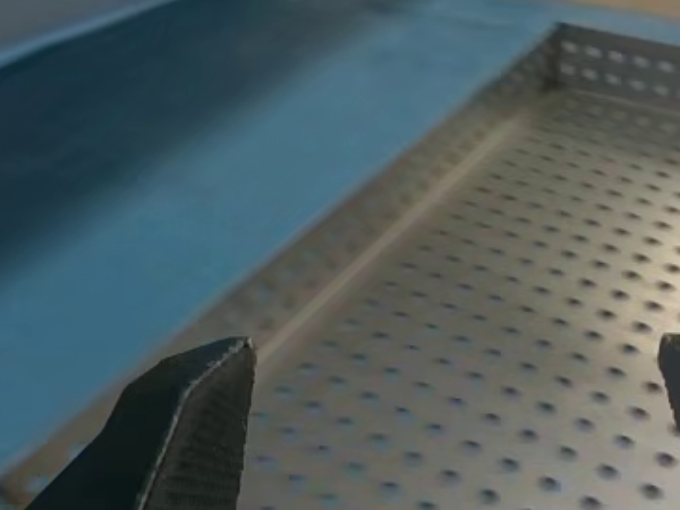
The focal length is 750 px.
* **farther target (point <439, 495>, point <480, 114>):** point <480, 114>
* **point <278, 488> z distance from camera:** 0.254 m
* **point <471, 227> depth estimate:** 0.354 m
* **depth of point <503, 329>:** 0.300 m
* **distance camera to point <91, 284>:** 0.343 m
